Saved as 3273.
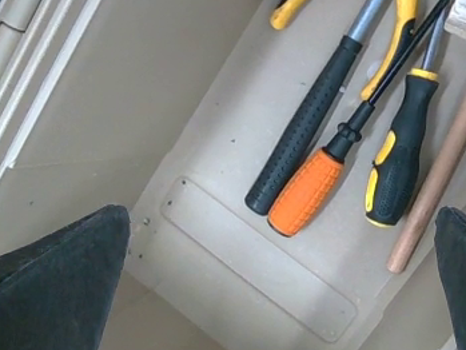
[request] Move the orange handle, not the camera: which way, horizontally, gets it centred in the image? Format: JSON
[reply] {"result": "left"}
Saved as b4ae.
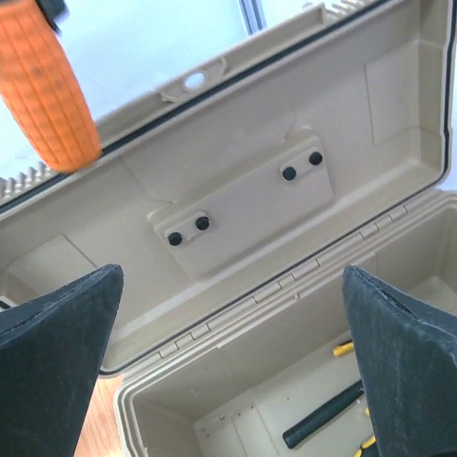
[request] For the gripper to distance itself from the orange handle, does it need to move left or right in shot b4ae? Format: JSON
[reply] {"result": "right"}
